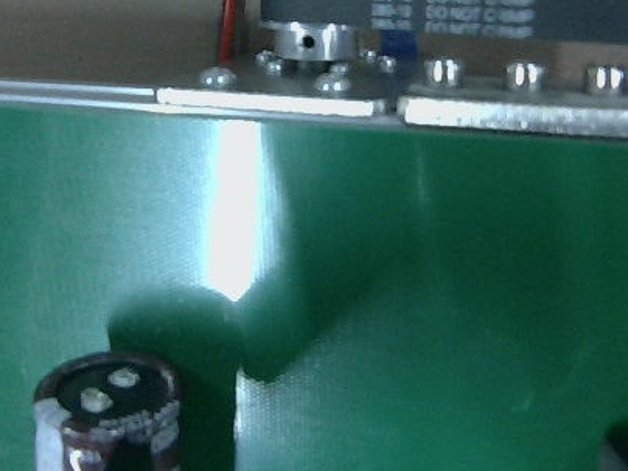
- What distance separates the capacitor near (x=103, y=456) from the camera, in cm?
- 14.1 centimetres
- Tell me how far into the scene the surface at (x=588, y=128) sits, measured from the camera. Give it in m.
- 0.118 metres
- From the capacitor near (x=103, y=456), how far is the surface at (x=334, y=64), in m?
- 0.093 metres
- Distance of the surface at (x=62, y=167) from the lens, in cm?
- 15.3 centimetres
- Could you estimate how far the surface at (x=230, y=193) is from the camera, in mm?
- 143 millimetres
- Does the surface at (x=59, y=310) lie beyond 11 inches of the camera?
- no
